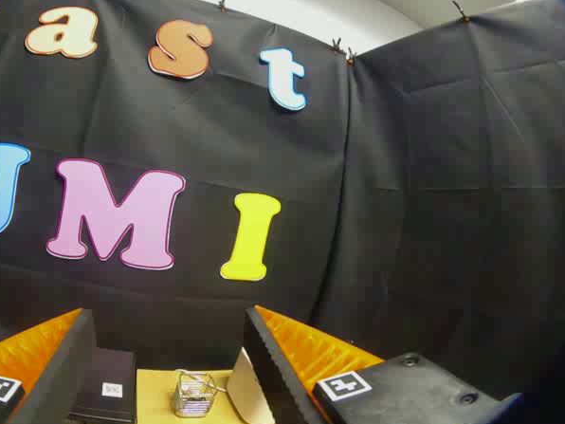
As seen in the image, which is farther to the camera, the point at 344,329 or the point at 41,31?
the point at 344,329

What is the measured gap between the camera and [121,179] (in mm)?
748

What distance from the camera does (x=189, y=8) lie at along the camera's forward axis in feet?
2.772

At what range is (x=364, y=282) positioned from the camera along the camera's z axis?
3.434 feet

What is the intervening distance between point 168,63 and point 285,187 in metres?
0.589

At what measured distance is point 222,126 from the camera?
90.1 centimetres

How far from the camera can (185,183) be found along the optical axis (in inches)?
33.14

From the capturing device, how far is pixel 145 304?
31.02 inches

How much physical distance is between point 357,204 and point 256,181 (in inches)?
15.78

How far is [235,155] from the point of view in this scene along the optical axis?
0.922 meters

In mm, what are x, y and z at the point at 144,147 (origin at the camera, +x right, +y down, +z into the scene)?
(-374, -205, 778)

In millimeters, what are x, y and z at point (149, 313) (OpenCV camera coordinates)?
(-357, 346, 793)

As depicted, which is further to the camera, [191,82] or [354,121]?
[354,121]

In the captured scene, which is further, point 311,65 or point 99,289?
point 311,65

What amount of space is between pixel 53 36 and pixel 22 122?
35.2 cm

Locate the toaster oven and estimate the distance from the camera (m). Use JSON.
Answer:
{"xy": [101, 408], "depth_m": 0.286}

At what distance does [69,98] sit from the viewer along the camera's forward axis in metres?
0.657

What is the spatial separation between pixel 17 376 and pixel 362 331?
108.3 centimetres
